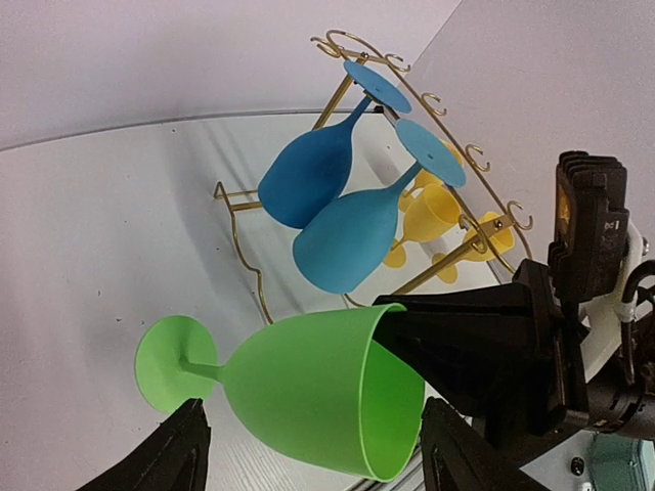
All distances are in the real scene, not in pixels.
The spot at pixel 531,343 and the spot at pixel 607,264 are 51 mm apart.
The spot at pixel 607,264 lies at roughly 94 mm from the camera.
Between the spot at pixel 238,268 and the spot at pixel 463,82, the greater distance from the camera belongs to the spot at pixel 463,82.
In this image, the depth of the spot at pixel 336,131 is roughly 323 mm.
